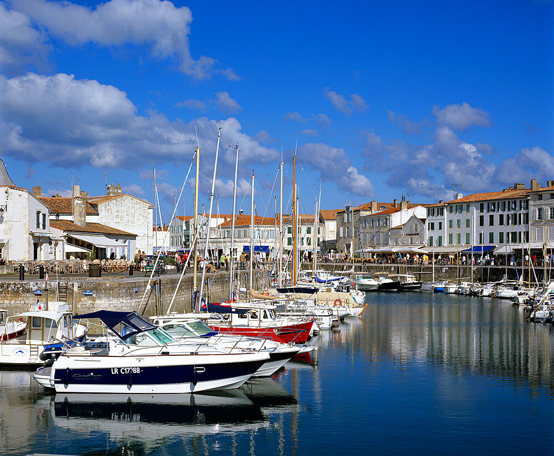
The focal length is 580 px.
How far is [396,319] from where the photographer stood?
151 ft

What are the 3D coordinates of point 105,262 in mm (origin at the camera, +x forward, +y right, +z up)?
(47750, -14043, -2836)

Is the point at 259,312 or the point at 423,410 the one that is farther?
the point at 259,312

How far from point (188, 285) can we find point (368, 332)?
13.6 meters

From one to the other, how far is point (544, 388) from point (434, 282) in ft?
183

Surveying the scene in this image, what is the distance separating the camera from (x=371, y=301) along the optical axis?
200 feet

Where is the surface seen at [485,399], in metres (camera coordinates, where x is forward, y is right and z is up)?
(22.08, 7.88, -6.49)

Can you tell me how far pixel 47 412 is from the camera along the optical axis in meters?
20.1

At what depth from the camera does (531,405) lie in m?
21.2

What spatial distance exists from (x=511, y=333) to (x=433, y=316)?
9.34 m

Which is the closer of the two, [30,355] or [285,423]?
[285,423]

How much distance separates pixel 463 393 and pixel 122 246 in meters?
42.1

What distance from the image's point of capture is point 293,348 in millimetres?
23391

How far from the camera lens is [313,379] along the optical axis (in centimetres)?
2489

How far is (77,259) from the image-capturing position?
51281 millimetres

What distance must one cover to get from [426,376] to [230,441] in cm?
1153

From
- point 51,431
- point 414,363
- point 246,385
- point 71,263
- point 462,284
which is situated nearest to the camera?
point 51,431

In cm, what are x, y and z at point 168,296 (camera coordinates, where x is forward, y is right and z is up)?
(3950, -734, -467)

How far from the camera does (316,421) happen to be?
63.3 ft

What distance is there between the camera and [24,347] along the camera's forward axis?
25453 mm

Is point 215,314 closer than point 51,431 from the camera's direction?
No

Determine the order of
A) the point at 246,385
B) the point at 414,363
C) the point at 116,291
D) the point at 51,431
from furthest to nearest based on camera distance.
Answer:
the point at 116,291 → the point at 414,363 → the point at 246,385 → the point at 51,431

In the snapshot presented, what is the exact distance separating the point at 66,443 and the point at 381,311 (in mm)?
37614
